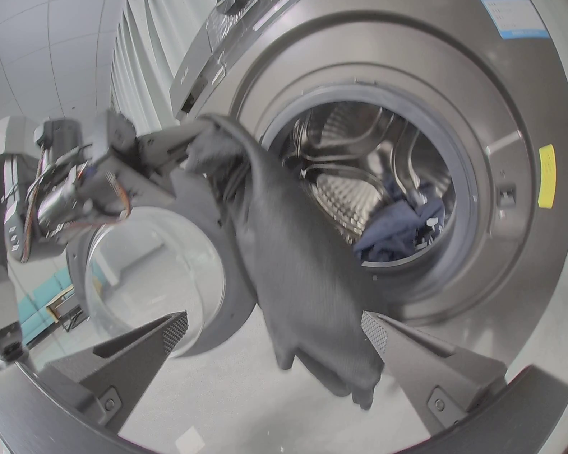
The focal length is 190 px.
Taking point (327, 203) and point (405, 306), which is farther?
point (327, 203)

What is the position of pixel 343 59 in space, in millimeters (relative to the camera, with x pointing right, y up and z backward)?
(64, 169, -145)

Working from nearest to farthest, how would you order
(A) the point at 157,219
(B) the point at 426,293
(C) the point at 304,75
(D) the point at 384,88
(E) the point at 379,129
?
(D) the point at 384,88
(C) the point at 304,75
(B) the point at 426,293
(A) the point at 157,219
(E) the point at 379,129

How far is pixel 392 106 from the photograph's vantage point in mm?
142

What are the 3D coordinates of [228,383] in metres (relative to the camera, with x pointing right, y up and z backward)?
(-0.155, -0.465, -0.438)

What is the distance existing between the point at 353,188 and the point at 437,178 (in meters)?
0.226

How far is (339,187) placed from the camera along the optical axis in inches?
21.72

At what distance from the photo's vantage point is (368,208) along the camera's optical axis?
524 millimetres

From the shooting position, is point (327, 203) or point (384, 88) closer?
point (384, 88)

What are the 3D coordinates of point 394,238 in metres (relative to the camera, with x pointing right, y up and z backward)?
(0.217, -0.024, -0.340)

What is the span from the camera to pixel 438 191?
15.08 inches

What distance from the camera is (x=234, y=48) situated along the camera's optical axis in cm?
18.4

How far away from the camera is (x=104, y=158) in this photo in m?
0.089

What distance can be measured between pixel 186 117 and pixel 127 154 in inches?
11.62

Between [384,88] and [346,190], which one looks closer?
[384,88]

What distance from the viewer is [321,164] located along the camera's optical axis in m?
0.535

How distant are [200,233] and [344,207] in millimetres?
435

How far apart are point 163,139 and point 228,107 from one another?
169mm

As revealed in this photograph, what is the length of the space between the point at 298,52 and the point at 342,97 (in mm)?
78

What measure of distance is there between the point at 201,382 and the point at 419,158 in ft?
2.881

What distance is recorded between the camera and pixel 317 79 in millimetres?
173

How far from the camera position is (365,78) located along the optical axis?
0.144 metres

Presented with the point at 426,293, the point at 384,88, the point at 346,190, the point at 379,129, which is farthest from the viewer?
the point at 346,190
